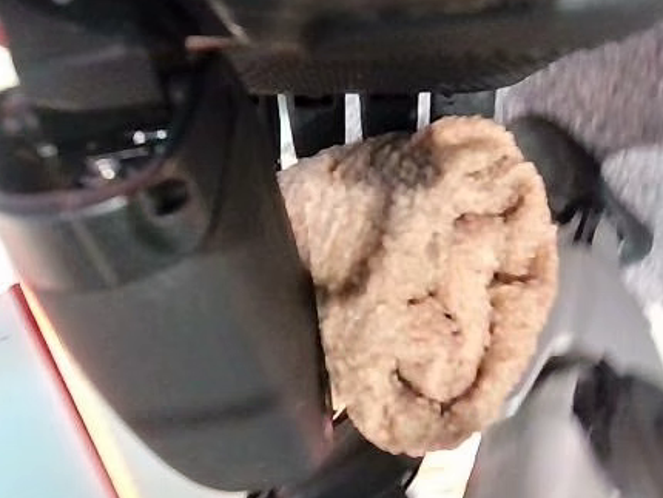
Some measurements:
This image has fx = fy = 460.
The distance from the camera to the spot at 290,347 comes out to 0.08 m.
Between the spot at 662,74 and the spot at 250,227, the greater distance from the camera belongs to the spot at 662,74.
The estimated depth of the spot at 341,221 from the camera is 0.09 m.
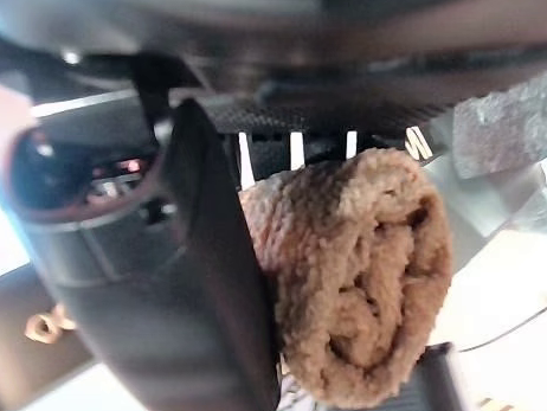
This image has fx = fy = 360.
The distance from the camera to the spot at 166,268 comes out to 0.06 m.
Between the spot at 334,186 and the spot at 51,111, the greater distance from the camera belongs to the spot at 334,186.
The estimated depth of the spot at 401,241 from the camera is 0.08 m.
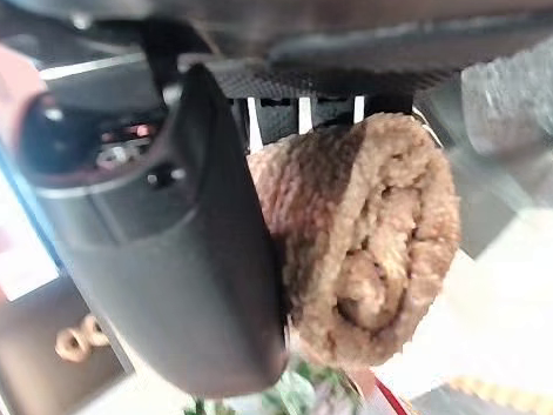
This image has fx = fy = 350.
The distance from the camera to the spot at 204,367 comes out to 0.08 m.
The estimated depth of the spot at 258,279 from the camera is 0.08 m.
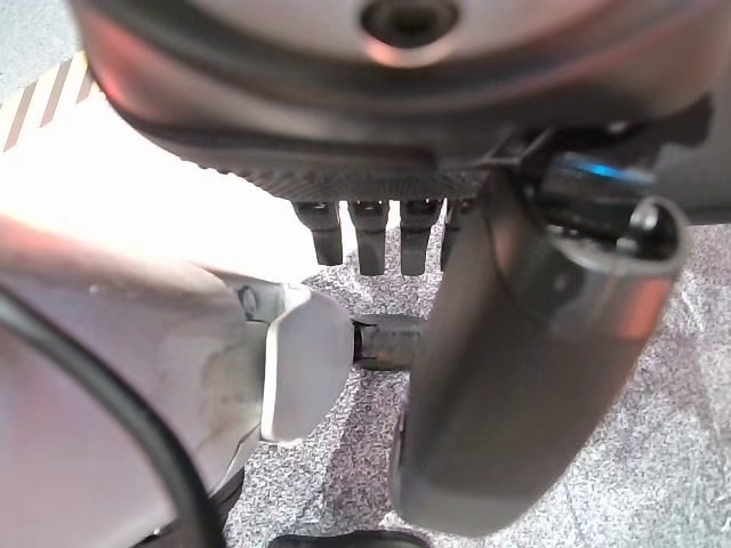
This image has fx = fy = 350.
The distance from the camera to the spot at 6,254 comes out to 0.06 m.
The estimated depth of the spot at 80,271 from the camera is 0.07 m.
